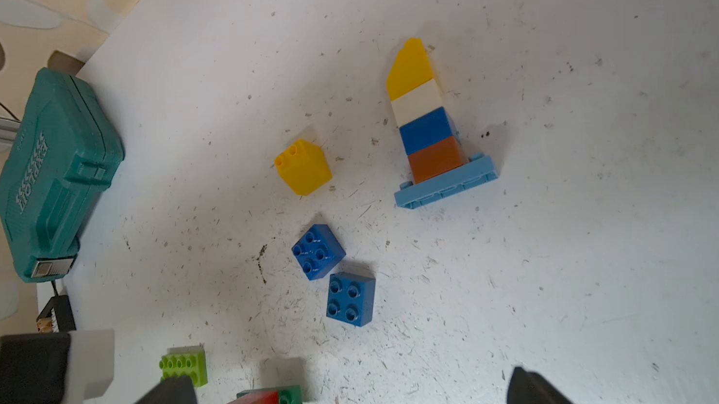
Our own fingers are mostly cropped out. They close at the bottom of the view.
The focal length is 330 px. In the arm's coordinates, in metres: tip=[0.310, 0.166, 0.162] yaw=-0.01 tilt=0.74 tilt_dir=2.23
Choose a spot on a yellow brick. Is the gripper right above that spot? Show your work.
Yellow brick: pixel (302, 167)
Going straight down, the gripper lands at: (455, 308)
Gap right in the picture ≈ -0.114 m
Gap up in the picture ≈ 0.101 m
Picture right, in the arm's axes = (cos(yaw), sin(yaw)) = (cos(-0.01), sin(-0.01)) = (1.000, -0.010)
Picture up, in the arm's axes = (-sin(yaw), cos(yaw)) = (0.010, 1.000)
Move = gap right × picture right + gap up × picture up = -0.114 × (1.000, -0.010) + 0.101 × (0.010, 1.000) = (-0.113, 0.102) m
Target = tip + move = (0.310, 0.166) + (-0.113, 0.102) = (0.197, 0.268) m
Distance to move = √((-0.113)² + 0.102²) = 0.152 m
Lined up (within 0.02 m)? 0.152 ≥ 0.02, so no
